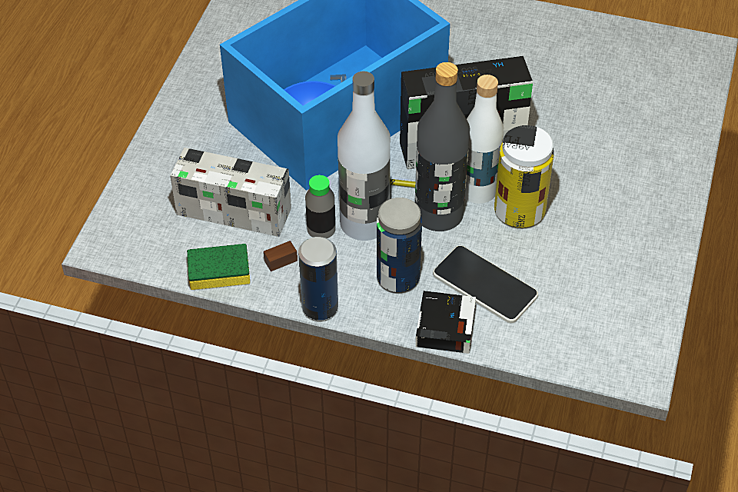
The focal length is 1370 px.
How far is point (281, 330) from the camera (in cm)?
291.1
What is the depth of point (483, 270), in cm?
203.6
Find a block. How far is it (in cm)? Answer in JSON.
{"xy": [280, 256], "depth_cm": 203.3}
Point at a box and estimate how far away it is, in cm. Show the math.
Pixel: (445, 322)
Edges: (441, 350), (448, 293)
Size in the image = sqrt((448 - 441)**2 + (350 - 293)**2) = 57 px
True size ~ 8.7 cm
Distance = focal length * true size / size in the image = 1370 * 8.7 / 57 = 209.1 cm
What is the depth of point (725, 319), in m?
2.93
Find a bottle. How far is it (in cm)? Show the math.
Pixel: (320, 207)
Edges: (306, 207), (334, 206)
Size in the image = sqrt((334 - 306)**2 + (207 - 206)**2) = 28 px
True size ~ 4.2 cm
Distance = focal length * true size / size in the image = 1370 * 4.2 / 28 = 205.5 cm
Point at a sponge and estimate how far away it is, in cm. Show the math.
Pixel: (218, 266)
Edges: (188, 269), (248, 263)
Size in the image = sqrt((248 - 188)**2 + (269 - 263)**2) = 60 px
True size ~ 8.8 cm
Distance = focal length * true size / size in the image = 1370 * 8.8 / 60 = 200.9 cm
